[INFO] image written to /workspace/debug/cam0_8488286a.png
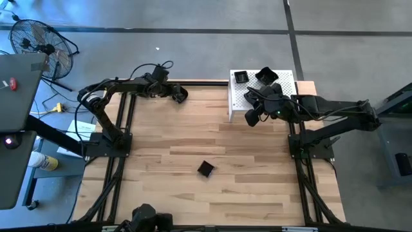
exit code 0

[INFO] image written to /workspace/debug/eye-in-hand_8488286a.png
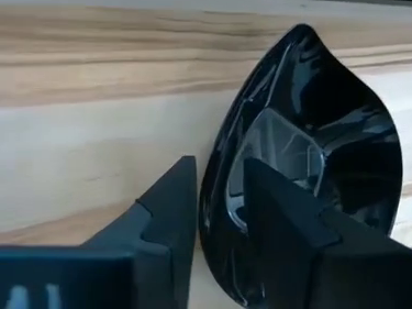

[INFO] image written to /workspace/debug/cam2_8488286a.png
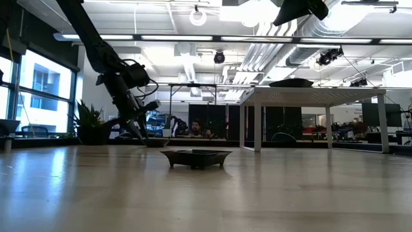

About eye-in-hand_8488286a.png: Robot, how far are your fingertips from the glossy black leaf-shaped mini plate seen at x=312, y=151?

4.7 cm

